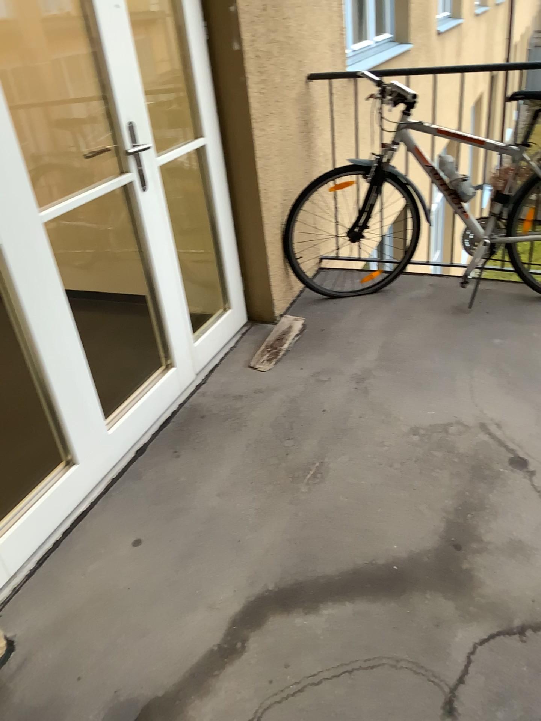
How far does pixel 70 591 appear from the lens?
1694mm

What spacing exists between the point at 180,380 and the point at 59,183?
1.54 metres

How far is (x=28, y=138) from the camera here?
127 inches

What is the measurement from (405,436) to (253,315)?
3.62ft

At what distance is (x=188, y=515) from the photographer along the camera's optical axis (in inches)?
75.1

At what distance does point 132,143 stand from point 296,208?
1.03m

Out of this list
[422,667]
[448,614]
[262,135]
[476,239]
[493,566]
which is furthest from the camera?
[476,239]

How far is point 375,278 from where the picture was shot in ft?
10.6

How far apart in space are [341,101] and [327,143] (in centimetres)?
22

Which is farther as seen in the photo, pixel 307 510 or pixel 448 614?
pixel 307 510

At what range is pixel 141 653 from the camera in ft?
4.94

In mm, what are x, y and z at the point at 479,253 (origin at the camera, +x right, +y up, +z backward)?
(1006, 476, -2869)

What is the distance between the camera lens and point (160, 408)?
2.33 metres

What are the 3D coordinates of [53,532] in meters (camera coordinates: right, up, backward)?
(-0.68, -0.56, -1.88)

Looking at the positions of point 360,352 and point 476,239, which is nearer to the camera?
point 360,352

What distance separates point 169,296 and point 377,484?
104 centimetres

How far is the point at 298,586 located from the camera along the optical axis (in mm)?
1629

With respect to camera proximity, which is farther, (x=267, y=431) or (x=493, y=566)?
(x=267, y=431)

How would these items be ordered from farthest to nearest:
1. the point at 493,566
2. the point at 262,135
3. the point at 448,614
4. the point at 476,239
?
the point at 476,239, the point at 262,135, the point at 493,566, the point at 448,614

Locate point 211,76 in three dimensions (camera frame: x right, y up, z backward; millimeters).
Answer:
(-243, 1161, -2508)

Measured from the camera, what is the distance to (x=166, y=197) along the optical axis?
2973 mm

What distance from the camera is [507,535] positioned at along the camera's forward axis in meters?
1.70

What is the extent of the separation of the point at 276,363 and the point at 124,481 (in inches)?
34.9
